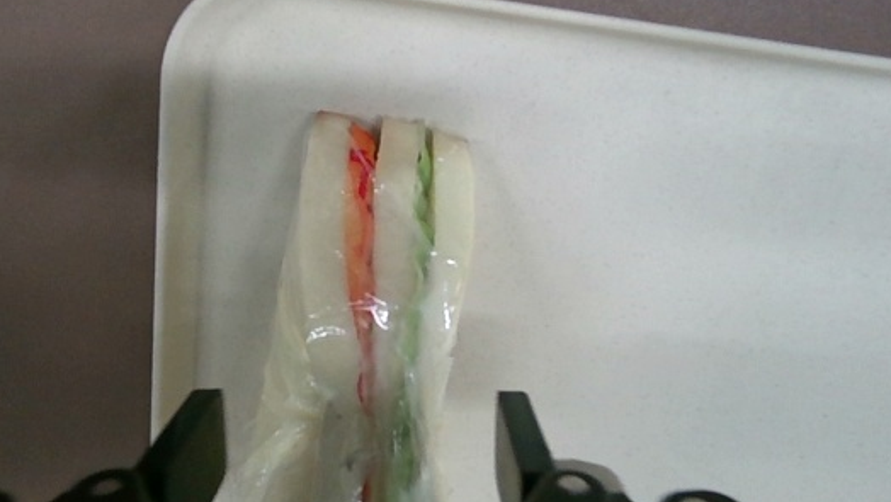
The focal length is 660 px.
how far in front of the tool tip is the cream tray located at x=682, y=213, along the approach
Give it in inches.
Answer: 2.1 in or so.
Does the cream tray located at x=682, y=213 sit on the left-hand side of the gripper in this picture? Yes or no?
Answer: no
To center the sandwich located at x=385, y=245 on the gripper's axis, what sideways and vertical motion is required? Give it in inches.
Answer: Move 0.2 in to the right and 1.5 in up.
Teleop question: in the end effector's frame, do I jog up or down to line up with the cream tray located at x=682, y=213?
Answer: It's up.
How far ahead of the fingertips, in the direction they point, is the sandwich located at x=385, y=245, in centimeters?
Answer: Around 2.1 cm to go.
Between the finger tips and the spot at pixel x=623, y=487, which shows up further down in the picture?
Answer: The spot at pixel x=623, y=487 is further down in the picture.
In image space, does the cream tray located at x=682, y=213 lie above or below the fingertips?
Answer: In the picture, the cream tray located at x=682, y=213 is above the fingertips.
